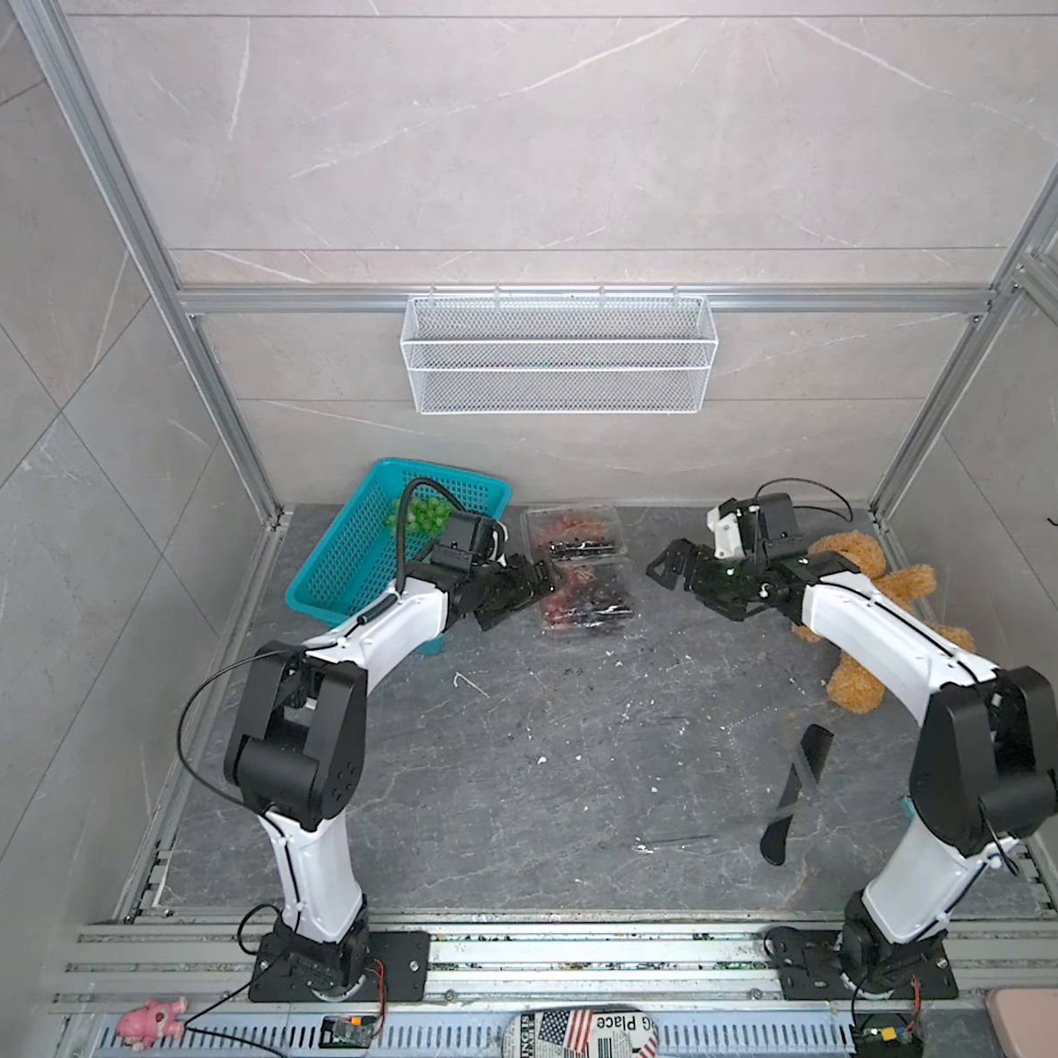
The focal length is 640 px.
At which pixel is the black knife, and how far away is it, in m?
(815, 742), 0.947 m
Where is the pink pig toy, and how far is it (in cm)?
(141, 1026), 69.3 cm
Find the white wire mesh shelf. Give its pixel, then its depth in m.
(453, 364), 0.955 m
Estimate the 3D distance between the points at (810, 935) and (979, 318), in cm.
89.1
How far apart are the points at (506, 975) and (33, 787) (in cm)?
57.4
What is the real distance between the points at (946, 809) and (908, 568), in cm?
57.7
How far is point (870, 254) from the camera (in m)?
0.902
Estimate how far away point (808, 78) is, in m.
0.745
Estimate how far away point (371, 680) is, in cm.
52.4
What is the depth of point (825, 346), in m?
1.015
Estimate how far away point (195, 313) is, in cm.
94.5
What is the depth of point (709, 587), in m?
0.820
